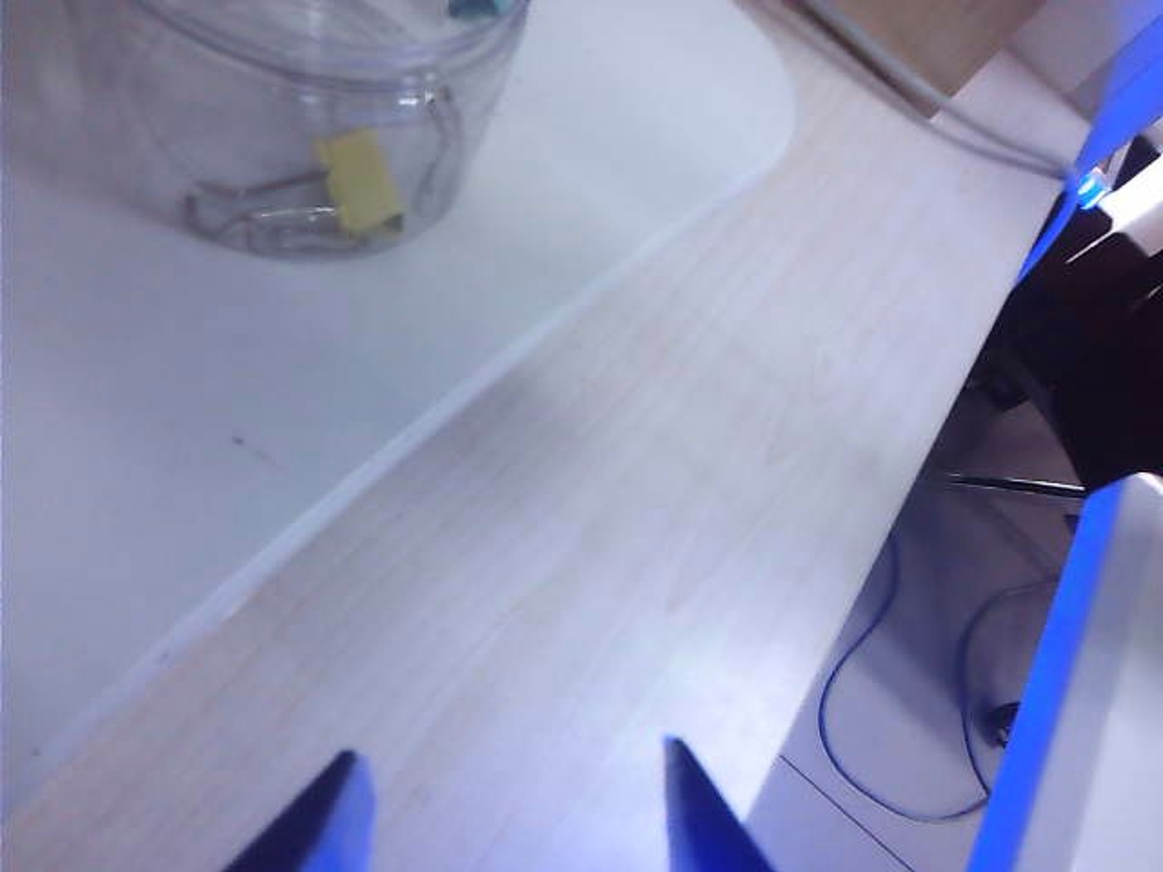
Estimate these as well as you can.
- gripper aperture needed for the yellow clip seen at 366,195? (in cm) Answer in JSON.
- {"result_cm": 1.6}
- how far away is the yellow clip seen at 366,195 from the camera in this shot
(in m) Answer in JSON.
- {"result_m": 0.222}
